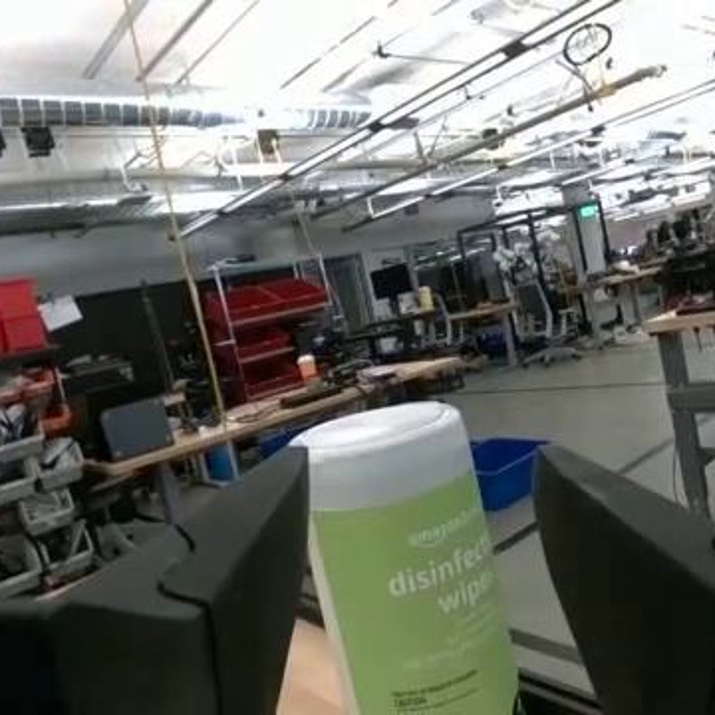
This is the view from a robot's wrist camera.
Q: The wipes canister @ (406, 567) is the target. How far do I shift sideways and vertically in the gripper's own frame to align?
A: right by 1.3cm, down by 16.0cm
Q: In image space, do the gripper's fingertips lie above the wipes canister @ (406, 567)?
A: yes
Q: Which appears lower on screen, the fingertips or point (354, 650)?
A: point (354, 650)
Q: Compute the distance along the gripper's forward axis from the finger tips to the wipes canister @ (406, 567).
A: 17.7cm
